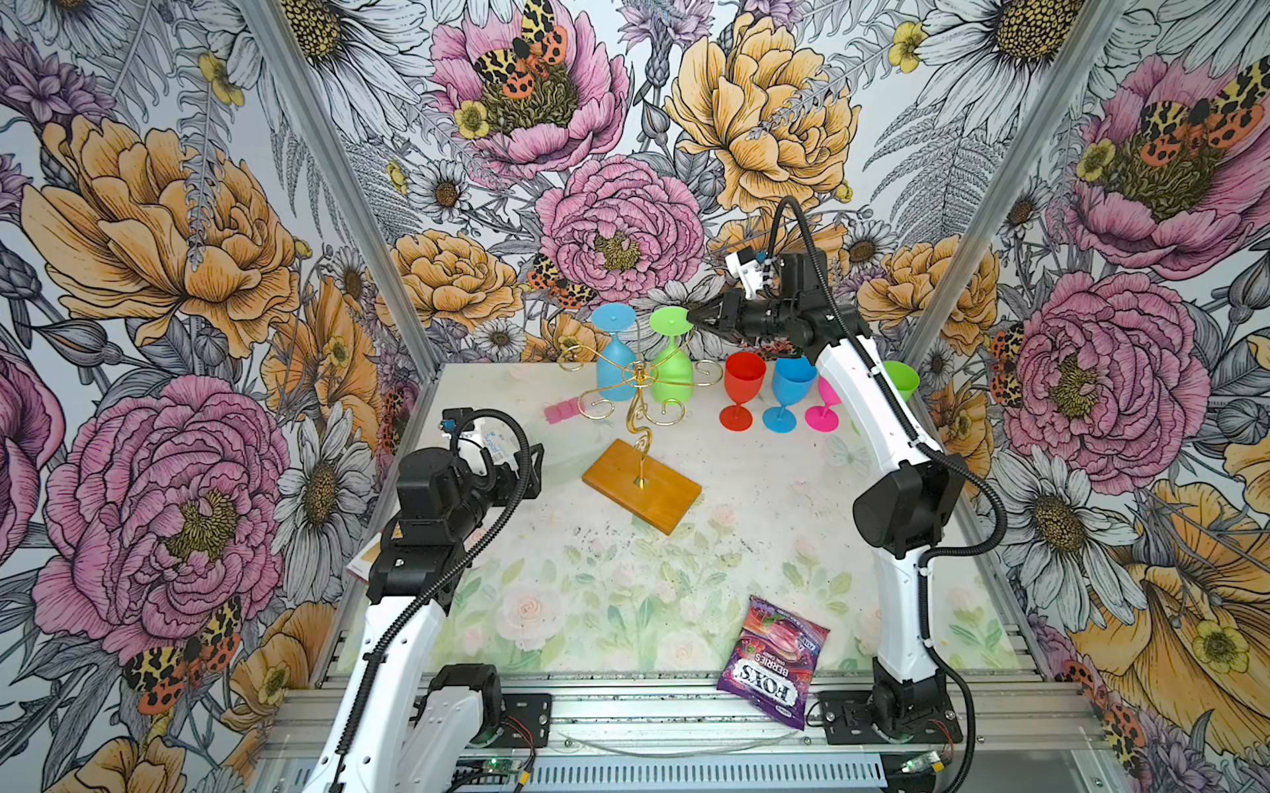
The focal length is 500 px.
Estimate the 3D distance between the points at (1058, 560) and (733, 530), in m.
0.54
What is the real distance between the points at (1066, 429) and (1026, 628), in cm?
36.8
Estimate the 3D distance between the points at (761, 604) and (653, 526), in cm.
23.8
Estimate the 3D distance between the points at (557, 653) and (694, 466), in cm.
44.6
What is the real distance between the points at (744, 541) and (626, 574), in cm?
23.1
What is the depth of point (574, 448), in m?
1.09
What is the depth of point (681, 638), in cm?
83.9
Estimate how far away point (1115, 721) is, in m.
0.74
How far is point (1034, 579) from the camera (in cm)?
89.0
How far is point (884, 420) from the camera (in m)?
0.59
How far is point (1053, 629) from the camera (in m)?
0.85
